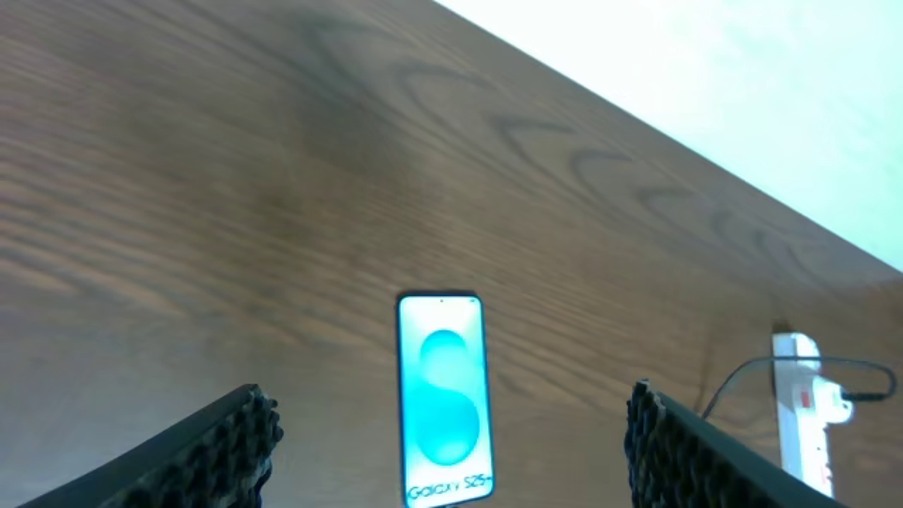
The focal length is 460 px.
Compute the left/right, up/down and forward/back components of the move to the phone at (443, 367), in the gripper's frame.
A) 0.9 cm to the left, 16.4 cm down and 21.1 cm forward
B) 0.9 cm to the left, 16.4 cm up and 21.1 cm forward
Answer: A
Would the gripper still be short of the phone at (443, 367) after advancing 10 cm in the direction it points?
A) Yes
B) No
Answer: A
